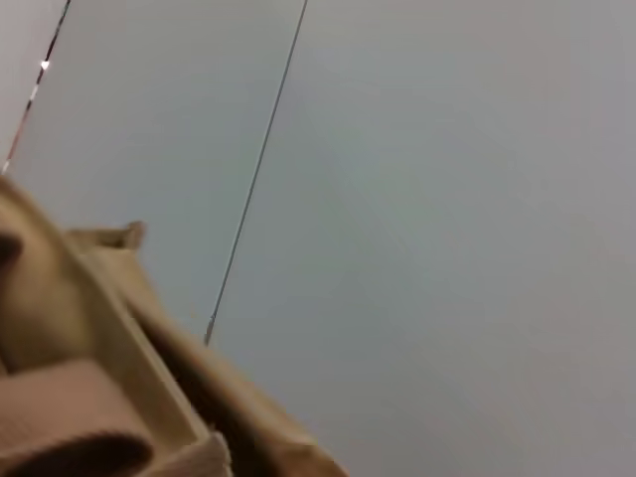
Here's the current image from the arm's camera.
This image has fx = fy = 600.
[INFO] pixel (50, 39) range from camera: 32.5 in
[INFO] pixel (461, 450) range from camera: 19.2 in
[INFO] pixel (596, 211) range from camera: 19.2 in
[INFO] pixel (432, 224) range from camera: 21.3 in
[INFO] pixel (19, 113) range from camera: 31.8 in
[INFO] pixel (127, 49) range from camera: 29.9 in
